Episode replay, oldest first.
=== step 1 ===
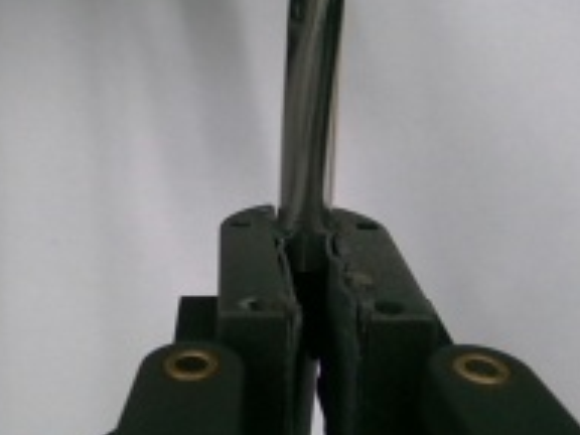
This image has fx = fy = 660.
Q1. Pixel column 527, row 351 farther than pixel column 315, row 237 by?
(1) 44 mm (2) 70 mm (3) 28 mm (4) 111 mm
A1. (4) 111 mm

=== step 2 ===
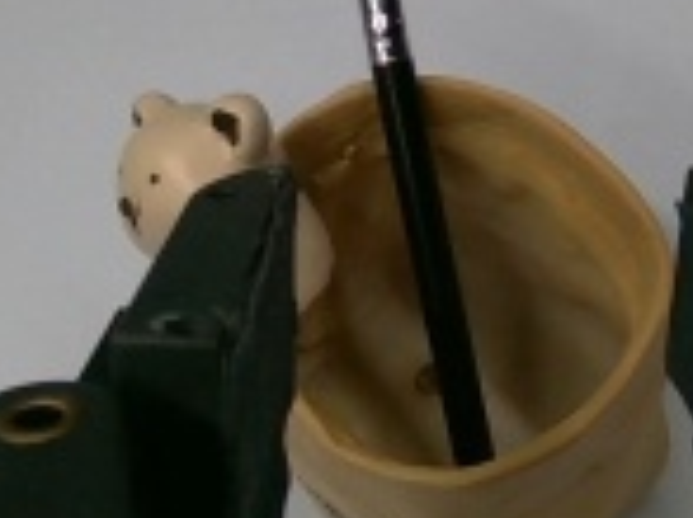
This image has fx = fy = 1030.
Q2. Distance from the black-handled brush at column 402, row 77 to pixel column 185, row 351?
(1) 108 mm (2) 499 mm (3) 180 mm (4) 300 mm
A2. (1) 108 mm

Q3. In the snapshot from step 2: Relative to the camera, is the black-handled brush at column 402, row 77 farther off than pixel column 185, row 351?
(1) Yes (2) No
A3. (1) Yes

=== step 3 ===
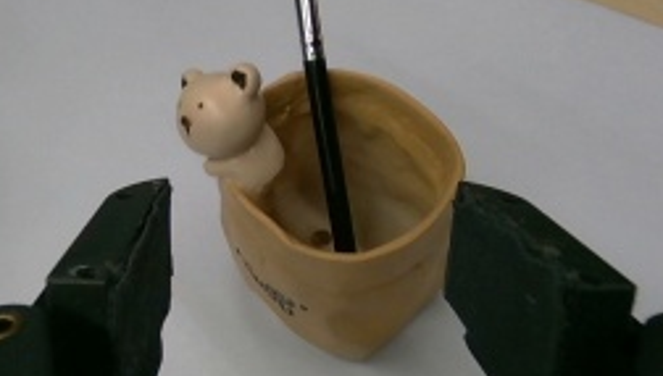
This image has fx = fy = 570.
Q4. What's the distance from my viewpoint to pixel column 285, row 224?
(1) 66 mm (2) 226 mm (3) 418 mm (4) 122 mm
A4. (2) 226 mm

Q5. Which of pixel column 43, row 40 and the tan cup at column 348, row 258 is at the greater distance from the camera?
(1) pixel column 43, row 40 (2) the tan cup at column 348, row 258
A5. (1) pixel column 43, row 40

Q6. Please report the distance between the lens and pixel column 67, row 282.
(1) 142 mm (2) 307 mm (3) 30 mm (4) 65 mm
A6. (4) 65 mm

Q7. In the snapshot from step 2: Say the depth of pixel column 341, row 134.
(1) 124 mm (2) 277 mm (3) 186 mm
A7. (3) 186 mm

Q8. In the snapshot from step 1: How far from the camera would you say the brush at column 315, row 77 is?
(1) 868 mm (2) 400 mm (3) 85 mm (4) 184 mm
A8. (3) 85 mm

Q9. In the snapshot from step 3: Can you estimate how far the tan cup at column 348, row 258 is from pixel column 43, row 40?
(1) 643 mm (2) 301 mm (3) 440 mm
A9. (2) 301 mm

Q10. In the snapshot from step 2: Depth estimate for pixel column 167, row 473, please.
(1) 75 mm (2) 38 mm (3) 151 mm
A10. (1) 75 mm

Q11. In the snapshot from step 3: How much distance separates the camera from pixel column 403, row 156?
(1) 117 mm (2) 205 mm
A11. (2) 205 mm

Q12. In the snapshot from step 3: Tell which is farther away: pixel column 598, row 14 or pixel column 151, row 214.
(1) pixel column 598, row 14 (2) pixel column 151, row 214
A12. (1) pixel column 598, row 14

